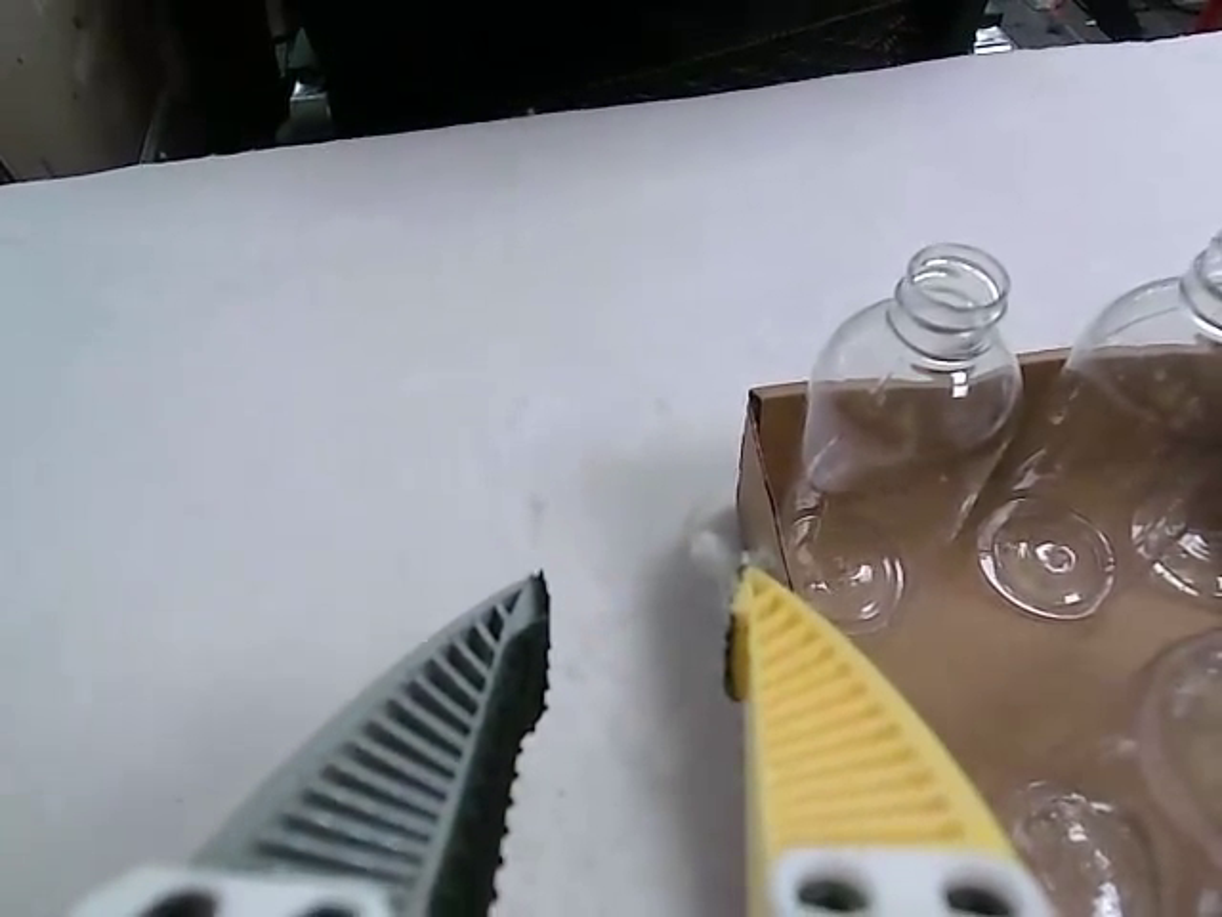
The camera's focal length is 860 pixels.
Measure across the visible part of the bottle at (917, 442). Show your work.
Real span ≈ 4.4 cm
Opposite edges: (810, 383), (984, 480)
Span in pixels = √((984 - 810)² + (480 - 383)²) = 199 px
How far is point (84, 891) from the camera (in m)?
0.206
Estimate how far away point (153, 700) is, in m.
0.236
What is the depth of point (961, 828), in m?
0.086
